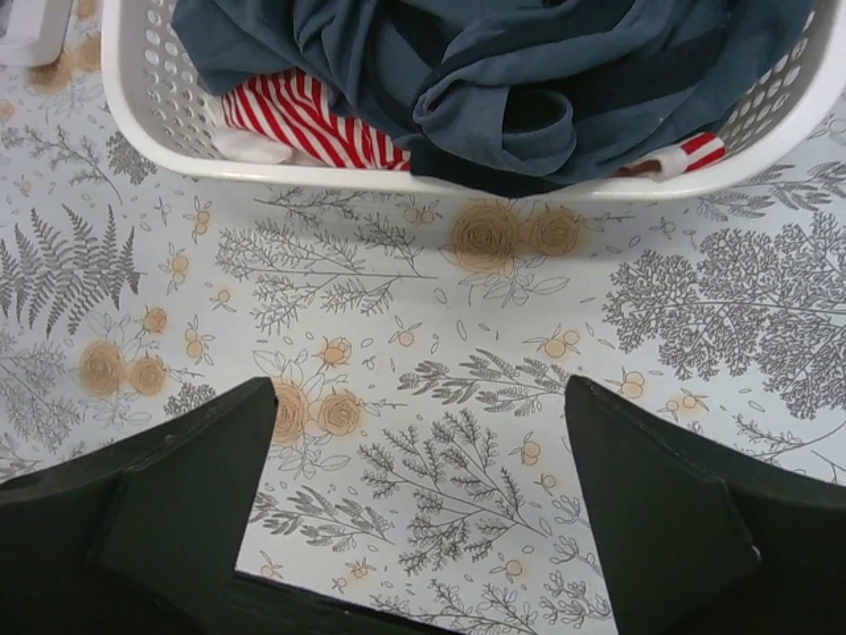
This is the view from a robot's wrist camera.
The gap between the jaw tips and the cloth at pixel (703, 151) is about 153 millimeters.
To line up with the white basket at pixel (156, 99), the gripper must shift left.
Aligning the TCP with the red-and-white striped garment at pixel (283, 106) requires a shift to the left.
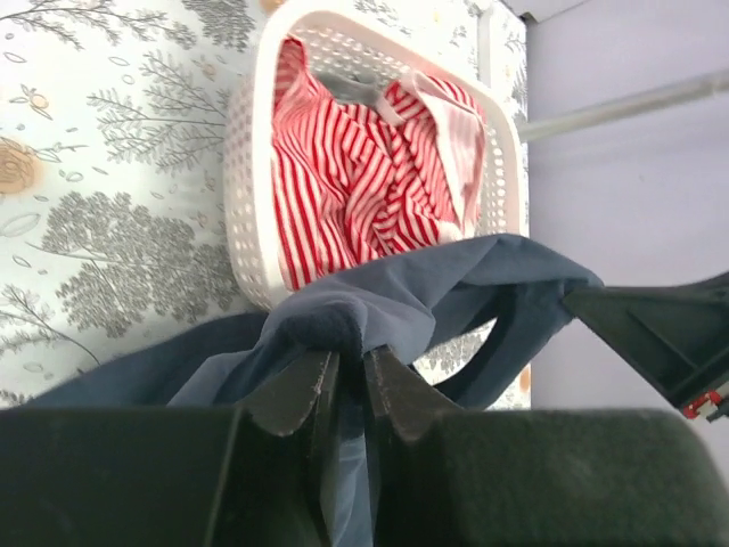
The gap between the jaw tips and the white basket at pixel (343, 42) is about 267 millimeters.
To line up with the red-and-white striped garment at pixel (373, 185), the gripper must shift right.
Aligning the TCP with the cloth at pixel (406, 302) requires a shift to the right.
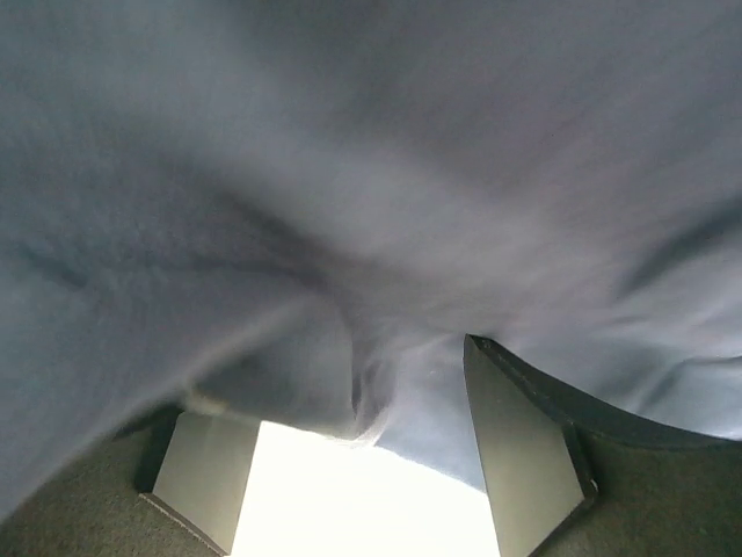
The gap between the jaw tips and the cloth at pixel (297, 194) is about 66 millimeters.
